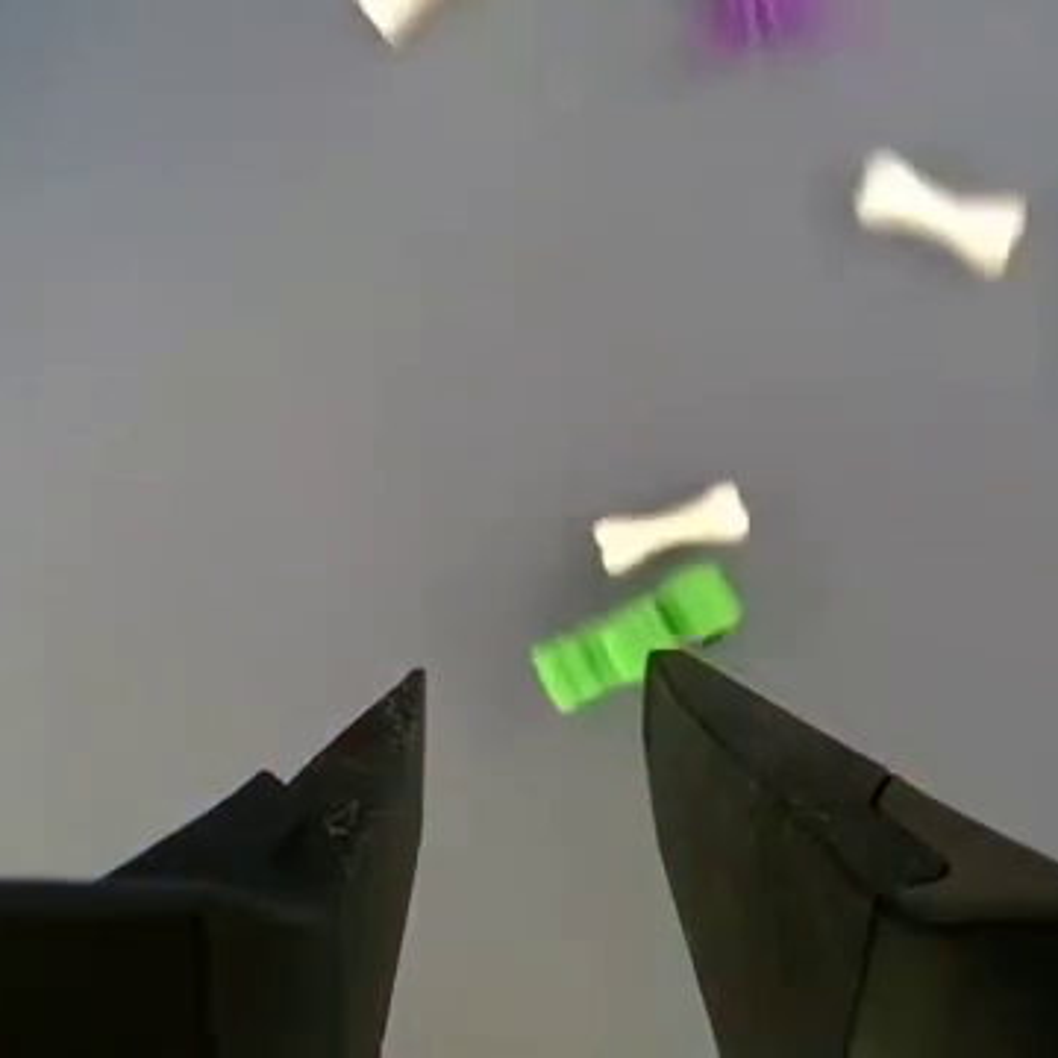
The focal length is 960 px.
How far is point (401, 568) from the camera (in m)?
0.170
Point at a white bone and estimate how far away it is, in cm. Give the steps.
Location: (906, 204)
Edges: (858, 187), (1016, 241)
Size in pixels = √((1016 - 858)² + (241 - 187)²) = 167 px
True size ≈ 2.6 cm
Distance = focal length × true size / size in pixels = 960 × 2.6 / 167 = 14.9 cm
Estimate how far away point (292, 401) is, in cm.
17.1
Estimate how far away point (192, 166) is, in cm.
17.1
